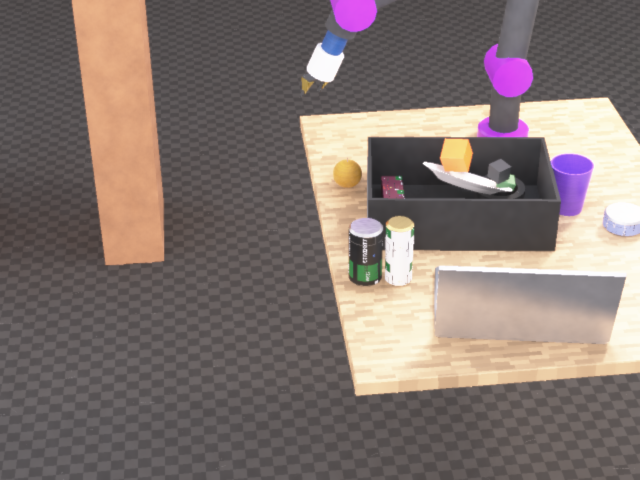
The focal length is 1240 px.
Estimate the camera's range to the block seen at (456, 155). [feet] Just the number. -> 8.4
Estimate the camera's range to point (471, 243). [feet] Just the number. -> 8.2
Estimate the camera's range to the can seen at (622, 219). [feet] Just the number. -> 8.3
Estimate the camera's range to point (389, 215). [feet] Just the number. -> 8.1
